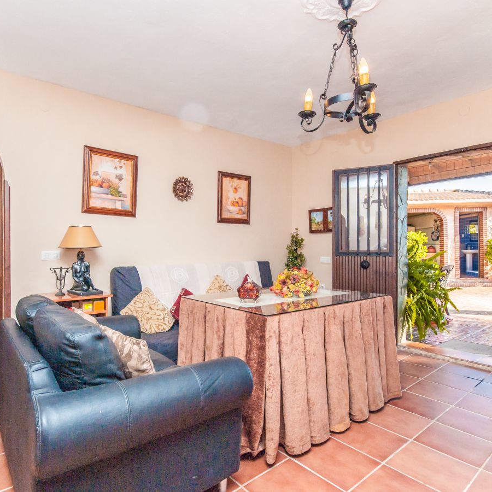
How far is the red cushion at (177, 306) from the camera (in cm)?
362.3
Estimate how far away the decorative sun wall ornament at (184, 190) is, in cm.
445.1
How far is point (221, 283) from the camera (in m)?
4.17
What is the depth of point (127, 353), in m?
1.65
